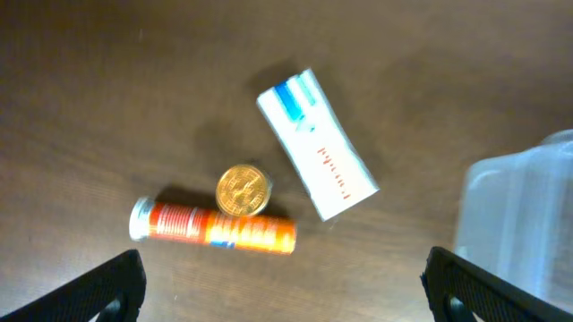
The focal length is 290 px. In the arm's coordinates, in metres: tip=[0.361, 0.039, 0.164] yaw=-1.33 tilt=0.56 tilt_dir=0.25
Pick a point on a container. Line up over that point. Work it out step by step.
Container: pixel (535, 208)
Spot straight below the gripper: (287, 220)
Offset right in the picture ≈ 0.165 m
Offset up in the picture ≈ 0.015 m
Picture right, in the arm's axes = (cos(yaw), sin(yaw)) = (cos(-1.33), sin(-1.33)) = (0.238, -0.971)
Picture up, in the arm's axes = (-sin(yaw), cos(yaw)) = (0.971, 0.238)
Move = offset right · picture right + offset up · picture up = 0.165 · (0.238, -0.971) + 0.015 · (0.971, 0.238) = (0.054, -0.157) m
Target = tip + move = (0.361, 0.039) + (0.054, -0.157) = (0.415, -0.118) m
Distance to move = √(0.054² + (-0.157)²) = 0.166 m
Lined up before the move (within 0.02 m)? 0.166 ≥ 0.02, so no
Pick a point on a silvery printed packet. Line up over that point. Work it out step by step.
Silvery printed packet: pixel (293, 103)
Spot straight below the gripper: (287, 220)
Offset right in the picture ≈ 0.004 m
Offset up in the picture ≈ 0.100 m
Picture right, in the arm's axes = (cos(yaw), sin(yaw)) = (cos(-1.33), sin(-1.33)) = (0.238, -0.971)
Picture up, in the arm's axes = (-sin(yaw), cos(yaw)) = (0.971, 0.238)
Move = offset right · picture right + offset up · picture up = 0.004 · (0.238, -0.971) + 0.100 · (0.971, 0.238) = (0.098, 0.020) m
Target = tip + move = (0.361, 0.039) + (0.098, 0.020) = (0.459, 0.059) m
Distance to move = √(0.098² + 0.020²) = 0.100 m
Lined up before the move (within 0.02 m)? 0.100 ≥ 0.02, so no
